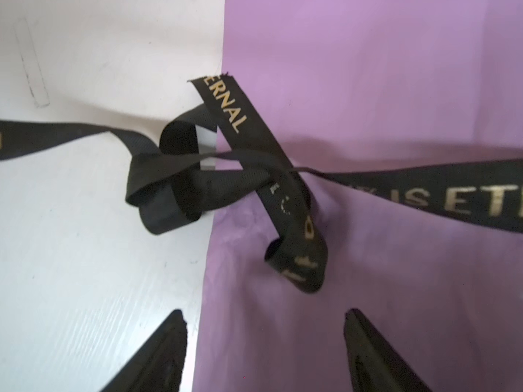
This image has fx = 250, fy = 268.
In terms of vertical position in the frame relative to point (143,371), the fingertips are further up.
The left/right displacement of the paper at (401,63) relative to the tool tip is 6.4 centimetres right.
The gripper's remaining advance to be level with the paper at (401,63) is 6.3 centimetres.
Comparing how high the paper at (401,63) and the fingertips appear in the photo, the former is higher.
